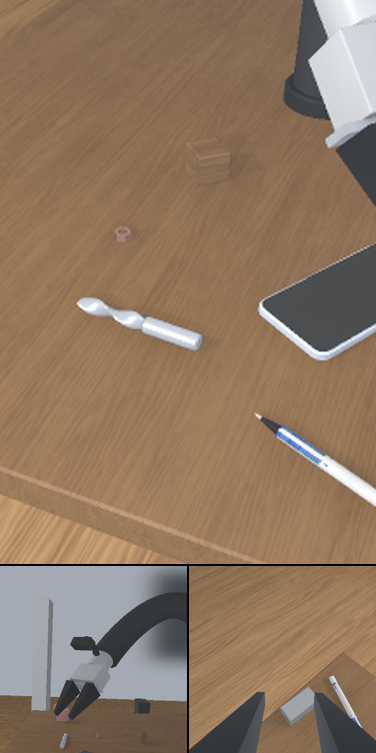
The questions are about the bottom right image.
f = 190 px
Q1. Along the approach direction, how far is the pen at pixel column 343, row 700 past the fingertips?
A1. ~11.1 cm

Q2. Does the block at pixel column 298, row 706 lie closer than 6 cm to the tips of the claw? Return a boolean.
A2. false

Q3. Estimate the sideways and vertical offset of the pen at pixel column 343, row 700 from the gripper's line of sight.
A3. 7.9 cm right and 6.5 cm down

